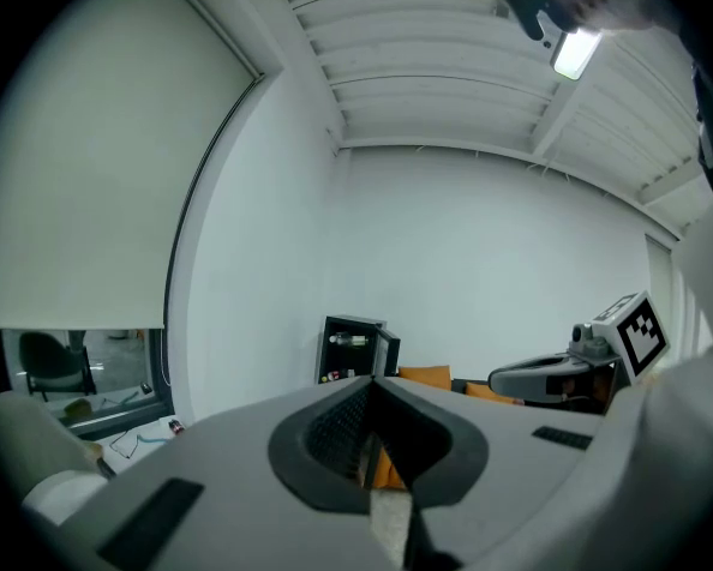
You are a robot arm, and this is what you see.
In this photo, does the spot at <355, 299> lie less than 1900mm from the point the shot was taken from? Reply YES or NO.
YES.
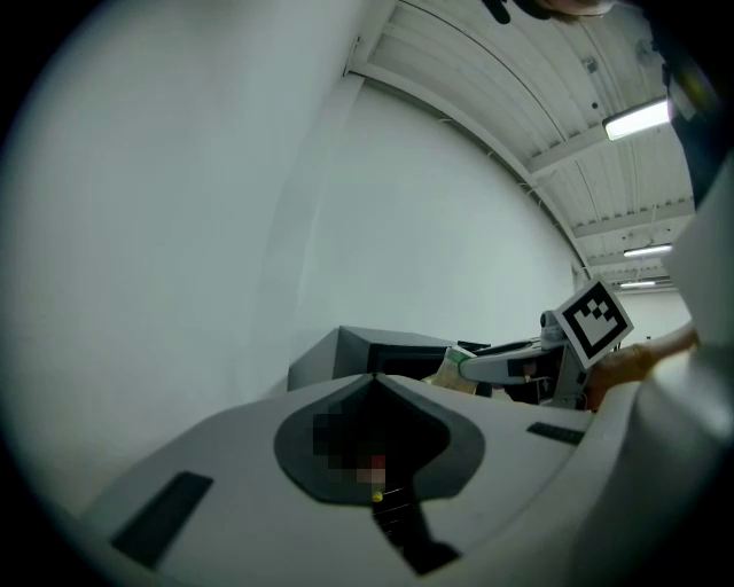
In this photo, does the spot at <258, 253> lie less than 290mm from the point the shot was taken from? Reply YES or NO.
NO.
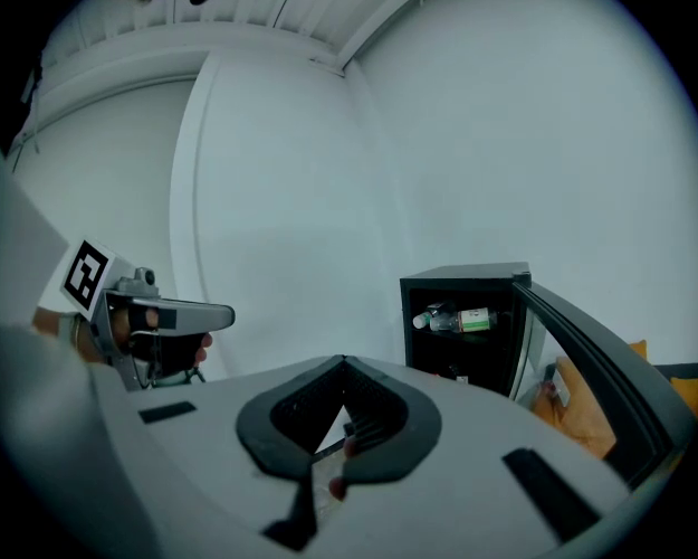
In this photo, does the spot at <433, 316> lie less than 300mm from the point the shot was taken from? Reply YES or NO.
NO.
